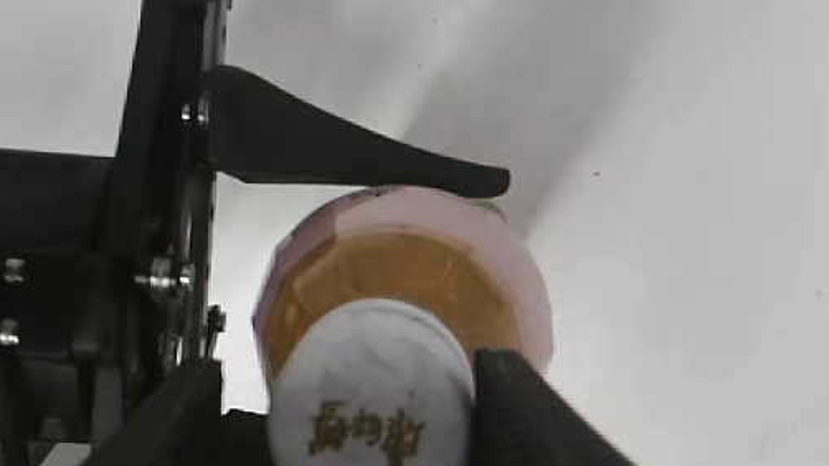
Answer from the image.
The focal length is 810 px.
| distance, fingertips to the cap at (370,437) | 1.3 cm |
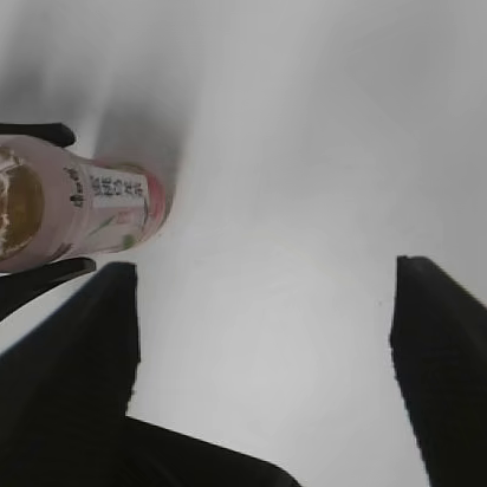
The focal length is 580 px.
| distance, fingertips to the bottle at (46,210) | 15.5 cm |
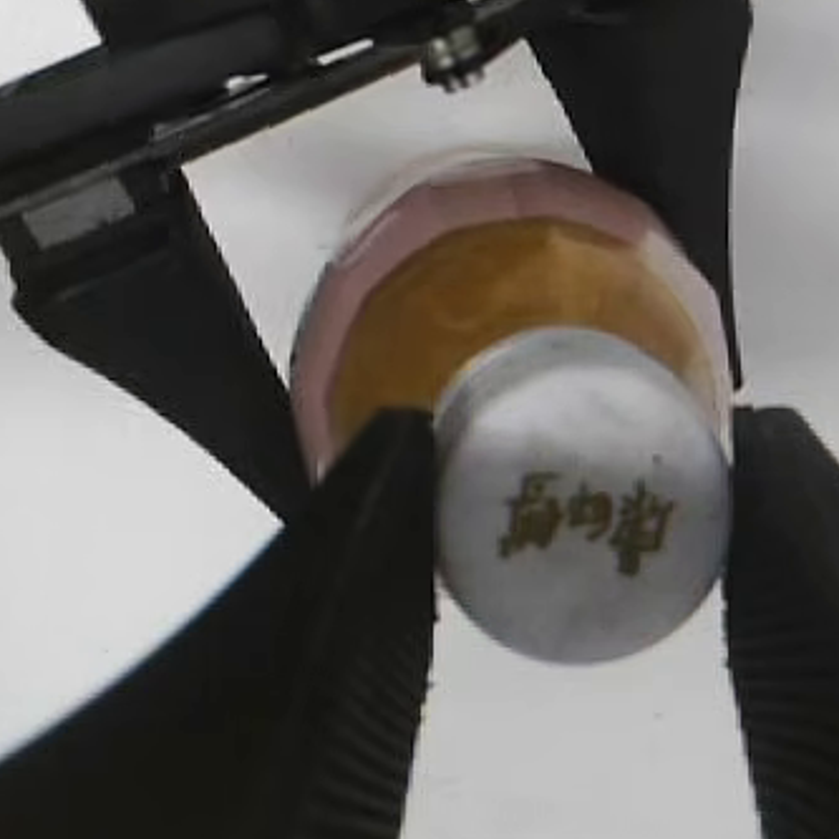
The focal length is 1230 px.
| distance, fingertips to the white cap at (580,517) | 1.0 cm |
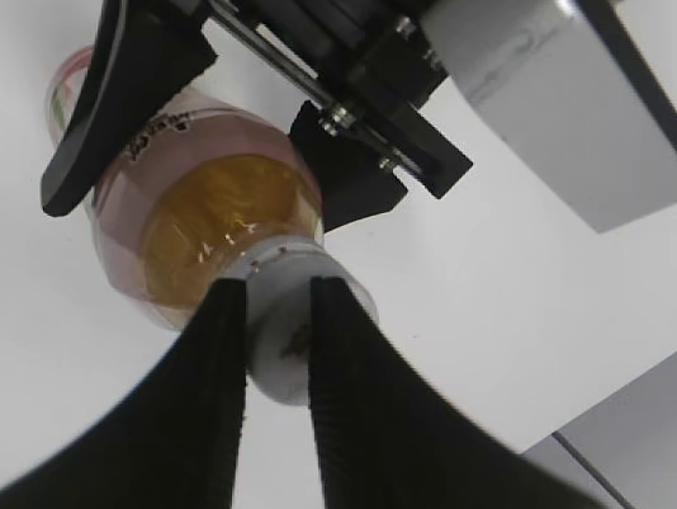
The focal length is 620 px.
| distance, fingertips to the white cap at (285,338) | 0.9 cm |
